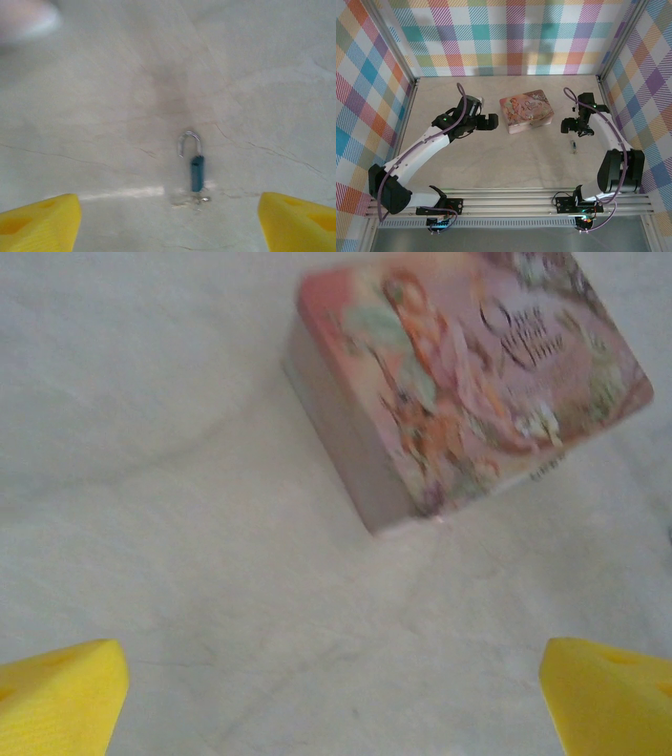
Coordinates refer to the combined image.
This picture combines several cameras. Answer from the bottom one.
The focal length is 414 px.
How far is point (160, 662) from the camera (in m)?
0.266
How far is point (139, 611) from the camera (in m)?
0.269
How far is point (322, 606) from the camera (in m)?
0.302
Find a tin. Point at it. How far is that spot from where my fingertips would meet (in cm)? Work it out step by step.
Where the fingertips would meet: pixel (333, 661), depth ≈ 9.3 cm
Tin: pixel (462, 410), depth ≈ 26.9 cm
Ahead = object depth - fingertip depth = 26.9 - 9.3 = 17.6 cm
Right of the fingertips ≈ 8.6 cm
Down from the fingertips ≈ -9.8 cm
Distance = √(ahead² + right² + down²) = √(17.6² + 8.6² + (-9.8)²) = 21.9 cm
